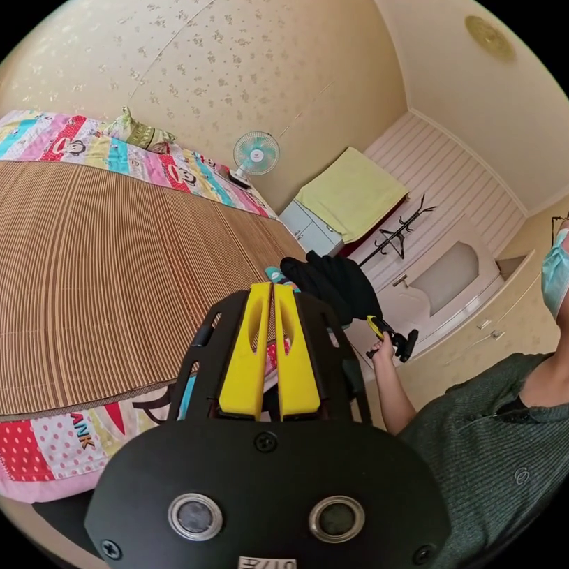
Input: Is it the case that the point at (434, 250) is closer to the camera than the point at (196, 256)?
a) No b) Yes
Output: a
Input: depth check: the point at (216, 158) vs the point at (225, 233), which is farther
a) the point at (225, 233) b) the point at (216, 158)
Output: b
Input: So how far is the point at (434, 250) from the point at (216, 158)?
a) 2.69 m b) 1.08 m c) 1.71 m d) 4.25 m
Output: a
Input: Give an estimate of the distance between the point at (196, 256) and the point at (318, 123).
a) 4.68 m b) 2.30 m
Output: b
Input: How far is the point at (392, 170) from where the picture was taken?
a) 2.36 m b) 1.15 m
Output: a
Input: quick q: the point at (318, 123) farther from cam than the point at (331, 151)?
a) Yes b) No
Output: b
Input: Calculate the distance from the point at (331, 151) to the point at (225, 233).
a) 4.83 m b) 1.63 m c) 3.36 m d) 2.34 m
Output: d
